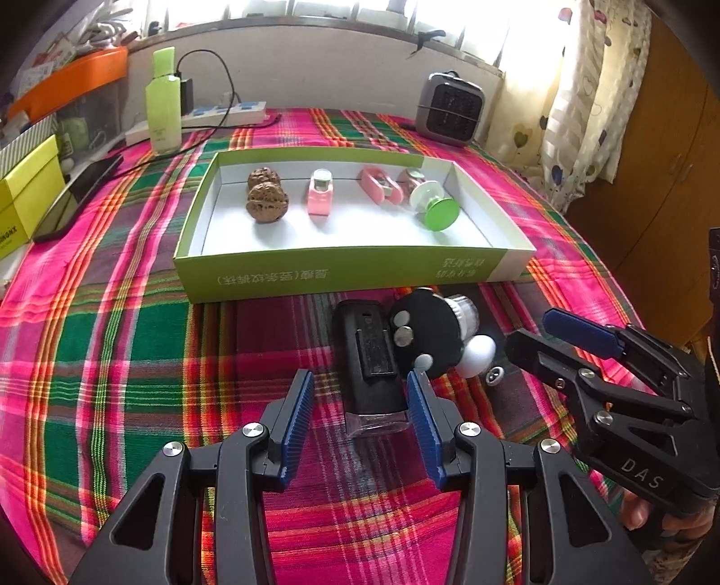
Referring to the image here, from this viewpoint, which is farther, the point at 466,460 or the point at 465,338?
the point at 465,338

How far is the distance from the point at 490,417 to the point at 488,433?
71 millimetres

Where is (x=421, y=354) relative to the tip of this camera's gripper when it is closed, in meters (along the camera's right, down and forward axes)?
(0.031, -0.011, 0.003)

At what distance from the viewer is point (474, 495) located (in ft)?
0.168

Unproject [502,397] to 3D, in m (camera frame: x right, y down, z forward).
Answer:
(0.084, 0.054, 0.142)

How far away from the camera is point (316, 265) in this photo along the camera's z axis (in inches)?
5.60

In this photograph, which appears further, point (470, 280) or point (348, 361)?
point (470, 280)

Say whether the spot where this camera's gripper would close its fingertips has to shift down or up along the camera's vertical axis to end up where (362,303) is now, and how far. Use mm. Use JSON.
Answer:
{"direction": "up", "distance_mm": 36}

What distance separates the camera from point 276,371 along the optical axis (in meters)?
0.131

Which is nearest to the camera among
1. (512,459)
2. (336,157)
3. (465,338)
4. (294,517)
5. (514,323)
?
(512,459)

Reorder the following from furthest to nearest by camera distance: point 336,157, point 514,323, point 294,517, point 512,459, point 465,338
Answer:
1. point 336,157
2. point 514,323
3. point 465,338
4. point 294,517
5. point 512,459

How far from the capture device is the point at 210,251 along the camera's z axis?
16.7 cm

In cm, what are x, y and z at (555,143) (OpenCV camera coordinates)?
(45.4, -37.8, 44.1)

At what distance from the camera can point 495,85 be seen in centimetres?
52.7

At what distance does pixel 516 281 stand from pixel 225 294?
0.723 ft

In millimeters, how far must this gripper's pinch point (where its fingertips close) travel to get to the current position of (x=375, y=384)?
17

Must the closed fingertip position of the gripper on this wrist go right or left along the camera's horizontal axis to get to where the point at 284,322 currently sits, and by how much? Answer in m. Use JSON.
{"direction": "left", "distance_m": 0.041}

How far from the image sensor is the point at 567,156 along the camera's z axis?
17.68 inches

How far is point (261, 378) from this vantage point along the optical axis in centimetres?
12.7

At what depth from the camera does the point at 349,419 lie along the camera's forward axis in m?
0.114

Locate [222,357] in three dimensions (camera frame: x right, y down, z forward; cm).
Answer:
(-7.1, 2.6, 12.9)

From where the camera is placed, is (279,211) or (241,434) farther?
(279,211)

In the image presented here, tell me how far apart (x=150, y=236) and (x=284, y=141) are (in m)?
0.215

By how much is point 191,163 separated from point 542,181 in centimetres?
81.2

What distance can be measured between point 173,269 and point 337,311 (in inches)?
4.59

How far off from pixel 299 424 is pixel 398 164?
0.833 ft

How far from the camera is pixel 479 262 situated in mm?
174
